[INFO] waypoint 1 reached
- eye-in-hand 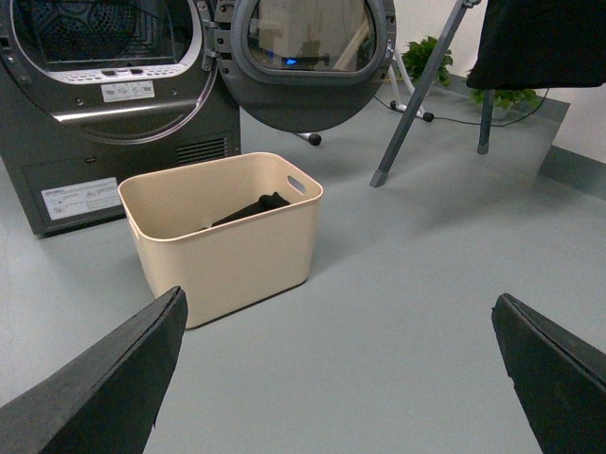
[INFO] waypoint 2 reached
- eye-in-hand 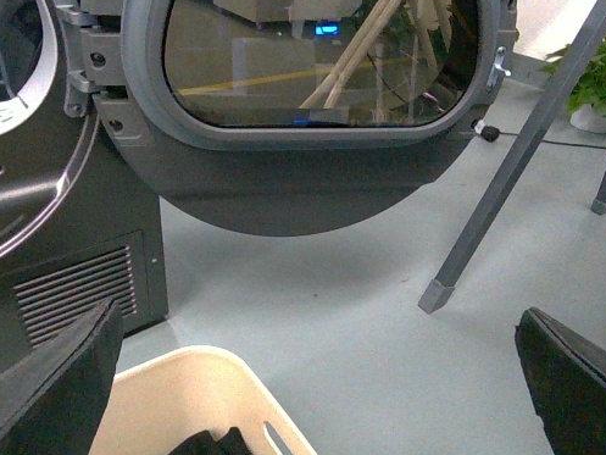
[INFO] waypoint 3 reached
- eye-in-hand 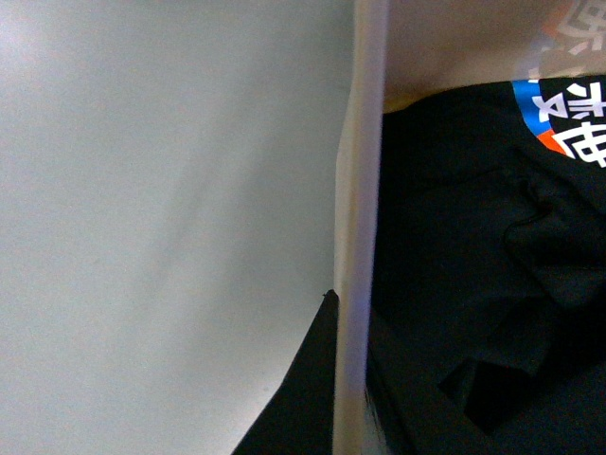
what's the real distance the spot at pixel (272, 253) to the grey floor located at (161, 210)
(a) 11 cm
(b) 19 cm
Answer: a
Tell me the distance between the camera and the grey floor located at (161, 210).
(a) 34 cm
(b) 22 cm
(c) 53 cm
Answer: a
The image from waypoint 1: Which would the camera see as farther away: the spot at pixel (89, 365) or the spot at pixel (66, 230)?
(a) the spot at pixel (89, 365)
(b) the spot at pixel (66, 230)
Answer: b
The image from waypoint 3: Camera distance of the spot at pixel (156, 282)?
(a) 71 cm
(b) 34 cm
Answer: b
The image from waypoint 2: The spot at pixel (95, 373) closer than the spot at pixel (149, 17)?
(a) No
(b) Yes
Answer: b
